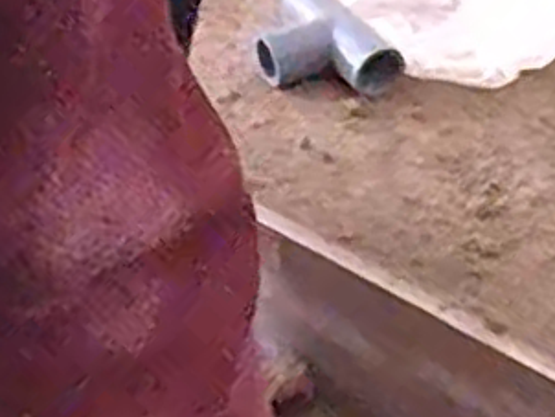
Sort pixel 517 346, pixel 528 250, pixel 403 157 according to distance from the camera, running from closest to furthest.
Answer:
pixel 517 346, pixel 528 250, pixel 403 157

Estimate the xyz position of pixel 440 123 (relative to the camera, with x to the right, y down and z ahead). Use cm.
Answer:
(7.9, -4.1, 52.5)

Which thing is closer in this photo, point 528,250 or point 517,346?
point 517,346

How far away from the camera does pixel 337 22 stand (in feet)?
1.78

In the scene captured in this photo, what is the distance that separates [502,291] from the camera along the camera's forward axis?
0.43 m

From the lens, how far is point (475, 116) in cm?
52.7

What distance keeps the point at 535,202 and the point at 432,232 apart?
4.9cm

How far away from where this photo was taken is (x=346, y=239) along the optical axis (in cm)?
45.7

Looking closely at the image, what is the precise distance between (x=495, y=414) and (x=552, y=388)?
3.6cm

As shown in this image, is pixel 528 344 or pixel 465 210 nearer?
pixel 528 344

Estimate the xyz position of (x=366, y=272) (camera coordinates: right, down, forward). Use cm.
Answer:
(3.6, 2.6, 44.3)

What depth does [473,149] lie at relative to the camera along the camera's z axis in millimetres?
507

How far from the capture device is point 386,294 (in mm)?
439

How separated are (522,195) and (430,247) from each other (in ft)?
0.17

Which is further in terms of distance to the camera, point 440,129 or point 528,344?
point 440,129

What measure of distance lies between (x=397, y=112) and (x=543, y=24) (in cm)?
8.5

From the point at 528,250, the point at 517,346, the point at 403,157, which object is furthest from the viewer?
the point at 403,157

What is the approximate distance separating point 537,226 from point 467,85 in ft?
0.33

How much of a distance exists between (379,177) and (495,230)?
2.40 inches

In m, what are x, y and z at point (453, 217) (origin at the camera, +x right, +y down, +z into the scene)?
(0.075, 0.004, 0.467)

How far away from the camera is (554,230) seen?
18.01 inches

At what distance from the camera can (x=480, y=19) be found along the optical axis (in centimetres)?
56.6

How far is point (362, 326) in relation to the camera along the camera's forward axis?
1.502 feet
